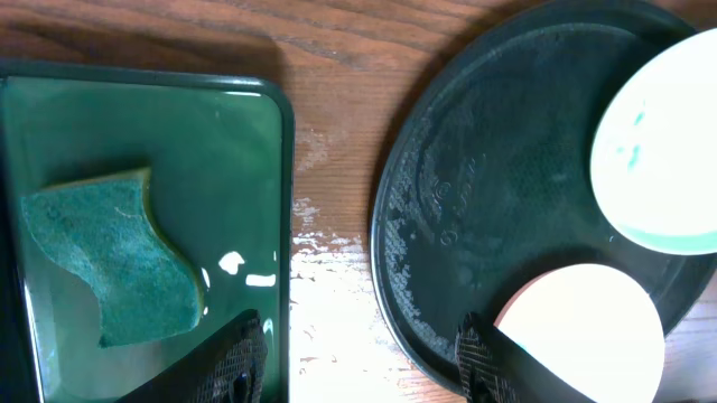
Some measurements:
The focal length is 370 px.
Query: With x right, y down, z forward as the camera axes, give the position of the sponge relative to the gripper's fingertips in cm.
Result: (-15.6, -0.2, 13.4)
